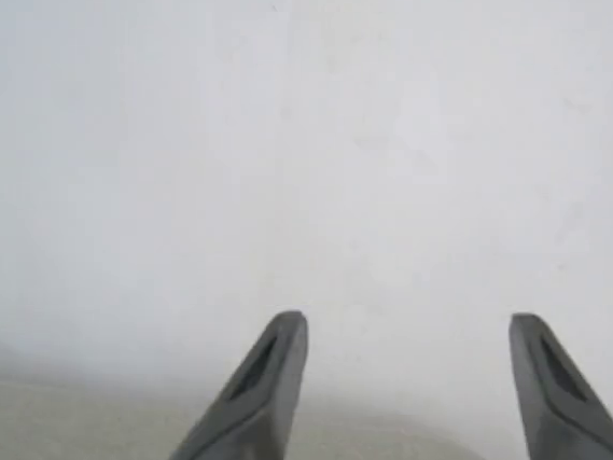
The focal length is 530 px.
How far is the spot at pixel column 366, row 151 to the spot at pixel column 599, row 183? Answer in cm. Digits only.
18.7
Given the spot at pixel column 390, row 98 and the spot at pixel column 220, row 212, return the one farther from the camera.
spot at pixel column 220, row 212
Please determine whether the spot at pixel column 599, row 183 is closer to the camera than the spot at pixel column 502, row 295. Reply YES or NO.
YES
Tell me the distance between the spot at pixel column 427, row 357 and the spot at pixel column 220, row 212. Answer in cm. Digits only.
23.8
What's the distance from my viewpoint to the spot at pixel column 99, row 175? Answer in cm. Digits only.
43.0
the camera and the spot at pixel column 366, row 151 less than 70 cm apart? Reply YES or NO.
YES
Is it more than 100 cm from the camera to the spot at pixel column 427, row 357? Reply YES or NO.
NO
Not the pixel distance, the real one: how far is the spot at pixel column 502, row 295 from the spot at pixel column 99, row 175? Answer in cm. Digits only.
34.1
